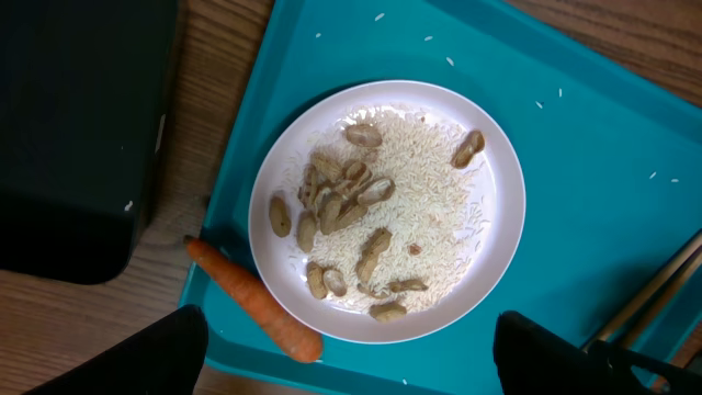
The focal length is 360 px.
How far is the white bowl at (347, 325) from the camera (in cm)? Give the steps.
True size ≈ 18.4 cm
Opposite edges: (249, 211), (524, 211)
Apparent size = 524 - 249 = 275 px
Distance from the camera = focal length · true size / apparent size = 360 · 18.4 / 275 = 24.1 cm
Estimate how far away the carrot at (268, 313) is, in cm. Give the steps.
True size ≈ 12.4 cm
Opposite edges: (184, 238), (318, 357)
Apparent size = √((318 - 184)² + (357 - 238)²) = 179 px
Distance from the camera = focal length · true size / apparent size = 360 · 12.4 / 179 = 24.9 cm
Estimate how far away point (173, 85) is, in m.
0.214
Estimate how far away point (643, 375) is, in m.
0.319
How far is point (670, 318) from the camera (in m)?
0.315
